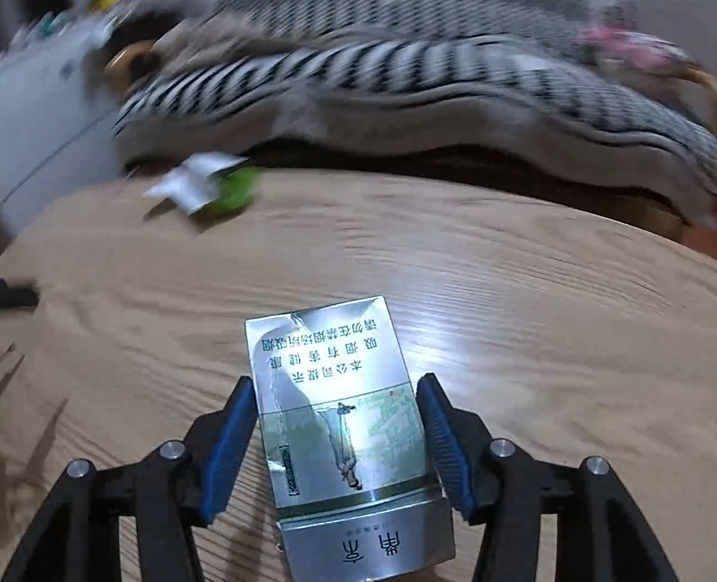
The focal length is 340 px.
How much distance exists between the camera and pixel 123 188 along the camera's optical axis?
38.0 cm

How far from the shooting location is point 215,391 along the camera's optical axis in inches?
7.01

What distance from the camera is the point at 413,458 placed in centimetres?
11.2

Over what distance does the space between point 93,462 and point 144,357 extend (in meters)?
0.083

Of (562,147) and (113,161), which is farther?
(113,161)

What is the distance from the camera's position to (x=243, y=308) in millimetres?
218

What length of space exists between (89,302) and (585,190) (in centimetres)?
82.0

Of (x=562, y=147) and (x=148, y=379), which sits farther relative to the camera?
(x=562, y=147)

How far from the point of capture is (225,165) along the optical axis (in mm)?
285

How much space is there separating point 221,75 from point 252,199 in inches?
23.85

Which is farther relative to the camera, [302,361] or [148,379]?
[148,379]

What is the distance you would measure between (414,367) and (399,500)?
86 mm

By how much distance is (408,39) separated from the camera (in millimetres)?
815

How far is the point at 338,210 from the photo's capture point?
281 mm

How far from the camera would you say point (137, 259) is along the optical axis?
10.52 inches

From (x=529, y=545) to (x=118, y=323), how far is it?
281 mm

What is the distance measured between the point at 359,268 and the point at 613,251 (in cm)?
22.0

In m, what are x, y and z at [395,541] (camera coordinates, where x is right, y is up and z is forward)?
(0.015, -0.088, 0.096)

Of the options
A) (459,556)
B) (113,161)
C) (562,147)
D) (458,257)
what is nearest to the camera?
(459,556)

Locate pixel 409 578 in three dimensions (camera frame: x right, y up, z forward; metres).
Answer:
(0.025, -0.126, 0.109)

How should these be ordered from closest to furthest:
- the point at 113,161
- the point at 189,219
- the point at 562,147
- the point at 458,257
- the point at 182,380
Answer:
the point at 182,380, the point at 458,257, the point at 189,219, the point at 562,147, the point at 113,161

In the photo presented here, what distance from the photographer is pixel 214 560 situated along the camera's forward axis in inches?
4.49

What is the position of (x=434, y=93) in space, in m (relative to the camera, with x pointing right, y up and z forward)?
(0.144, 0.363, 0.543)
